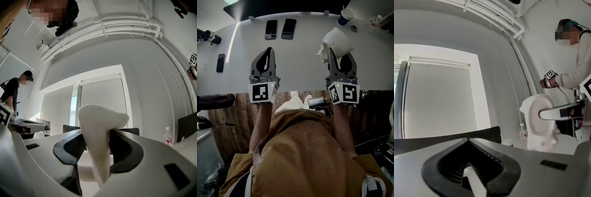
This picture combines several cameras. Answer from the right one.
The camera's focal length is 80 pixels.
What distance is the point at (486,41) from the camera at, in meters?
roughly 1.126 meters
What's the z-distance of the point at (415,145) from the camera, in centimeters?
roughly 25.9 centimeters
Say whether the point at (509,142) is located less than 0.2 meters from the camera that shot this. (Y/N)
N
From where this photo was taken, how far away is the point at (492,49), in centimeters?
roughly 114.4 centimeters
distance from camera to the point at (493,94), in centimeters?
roughly 85.2 centimeters
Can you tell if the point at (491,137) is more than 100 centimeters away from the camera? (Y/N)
N
